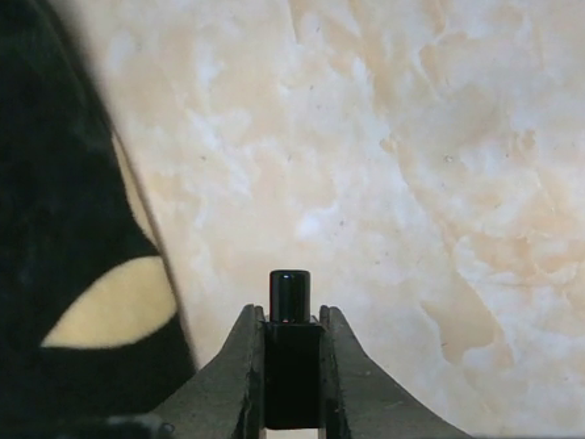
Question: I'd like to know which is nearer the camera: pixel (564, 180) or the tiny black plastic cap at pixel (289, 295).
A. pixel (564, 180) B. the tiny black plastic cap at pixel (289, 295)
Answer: B.

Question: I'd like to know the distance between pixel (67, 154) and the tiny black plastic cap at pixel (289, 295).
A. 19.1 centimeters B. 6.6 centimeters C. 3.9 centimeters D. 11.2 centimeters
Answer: A.

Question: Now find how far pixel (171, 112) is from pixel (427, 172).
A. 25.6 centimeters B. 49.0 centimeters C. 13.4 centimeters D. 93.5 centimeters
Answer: C.

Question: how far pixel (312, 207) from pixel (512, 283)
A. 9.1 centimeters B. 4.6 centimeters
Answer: A.

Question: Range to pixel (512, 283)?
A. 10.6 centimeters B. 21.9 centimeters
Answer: B.

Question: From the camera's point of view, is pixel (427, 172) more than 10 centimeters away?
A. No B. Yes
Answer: B.

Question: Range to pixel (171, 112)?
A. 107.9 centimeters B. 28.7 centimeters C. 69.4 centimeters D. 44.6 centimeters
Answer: B.

